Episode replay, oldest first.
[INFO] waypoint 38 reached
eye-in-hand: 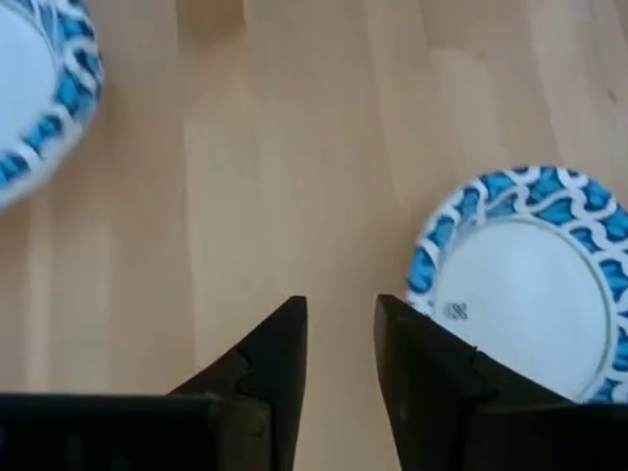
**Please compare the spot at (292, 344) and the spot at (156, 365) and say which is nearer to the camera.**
the spot at (292, 344)

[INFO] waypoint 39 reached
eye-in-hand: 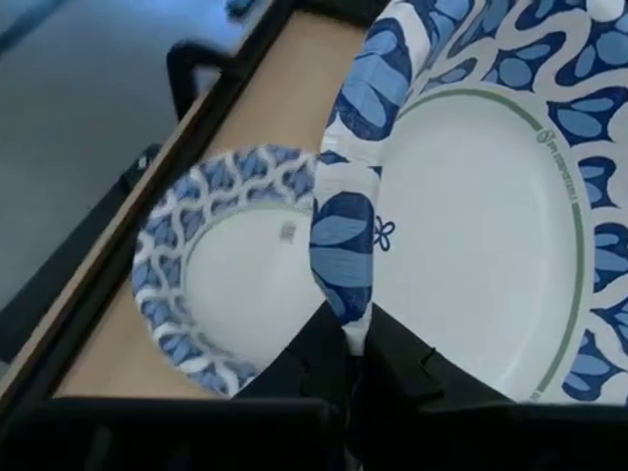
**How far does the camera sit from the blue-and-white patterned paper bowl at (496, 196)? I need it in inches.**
approx. 6.4 in

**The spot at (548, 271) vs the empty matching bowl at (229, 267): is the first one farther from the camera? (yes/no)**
no

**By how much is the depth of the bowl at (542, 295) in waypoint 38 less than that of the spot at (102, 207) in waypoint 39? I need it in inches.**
14.4 in

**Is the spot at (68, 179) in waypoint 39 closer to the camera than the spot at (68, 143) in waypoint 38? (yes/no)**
no

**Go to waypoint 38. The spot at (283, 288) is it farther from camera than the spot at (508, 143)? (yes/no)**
no

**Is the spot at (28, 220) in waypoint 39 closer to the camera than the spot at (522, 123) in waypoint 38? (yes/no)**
no

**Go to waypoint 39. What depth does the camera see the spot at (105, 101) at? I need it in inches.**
approx. 57.7 in

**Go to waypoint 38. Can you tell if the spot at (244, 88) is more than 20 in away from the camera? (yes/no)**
no

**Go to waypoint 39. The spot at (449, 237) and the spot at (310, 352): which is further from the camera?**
the spot at (449, 237)

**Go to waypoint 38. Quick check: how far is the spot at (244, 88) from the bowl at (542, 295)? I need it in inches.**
approx. 10.0 in

